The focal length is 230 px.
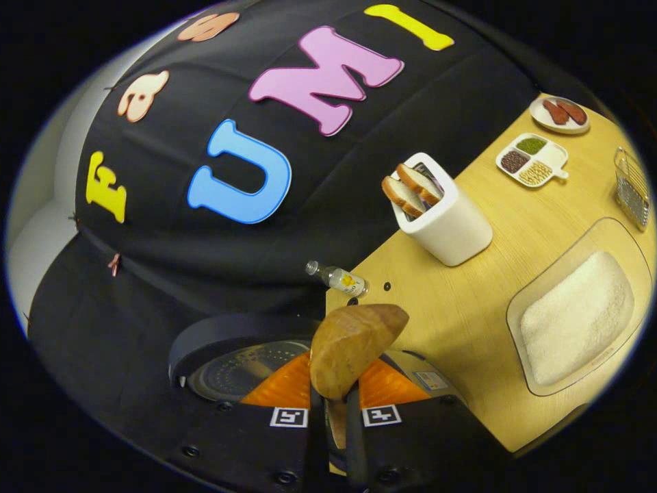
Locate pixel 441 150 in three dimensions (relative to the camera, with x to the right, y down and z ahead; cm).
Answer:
(33.6, -33.0, 53.3)

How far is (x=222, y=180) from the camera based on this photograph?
54.5cm

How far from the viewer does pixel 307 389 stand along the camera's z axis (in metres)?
0.08

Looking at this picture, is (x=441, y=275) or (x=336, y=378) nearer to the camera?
(x=336, y=378)

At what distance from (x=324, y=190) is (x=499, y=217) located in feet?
1.50

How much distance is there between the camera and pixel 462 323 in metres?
0.33

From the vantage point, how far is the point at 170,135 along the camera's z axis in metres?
0.43

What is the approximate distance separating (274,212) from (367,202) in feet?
0.91

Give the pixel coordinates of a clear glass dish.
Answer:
(580, 307)

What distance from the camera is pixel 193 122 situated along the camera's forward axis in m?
0.43

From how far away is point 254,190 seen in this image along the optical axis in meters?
0.58

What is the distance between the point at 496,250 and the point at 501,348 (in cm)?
21.6

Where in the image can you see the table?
[460, 307]

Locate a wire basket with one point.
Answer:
[631,188]

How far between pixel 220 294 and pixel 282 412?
1.03 metres

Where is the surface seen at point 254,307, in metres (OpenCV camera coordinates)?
(-0.366, 0.336, 0.997)

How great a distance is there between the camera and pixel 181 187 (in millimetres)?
552

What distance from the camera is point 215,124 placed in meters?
0.45

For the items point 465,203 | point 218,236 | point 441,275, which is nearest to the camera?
point 465,203

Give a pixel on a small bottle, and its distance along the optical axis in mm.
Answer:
(337, 278), 611 mm

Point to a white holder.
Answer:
[449, 223]

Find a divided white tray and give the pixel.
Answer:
(531, 158)
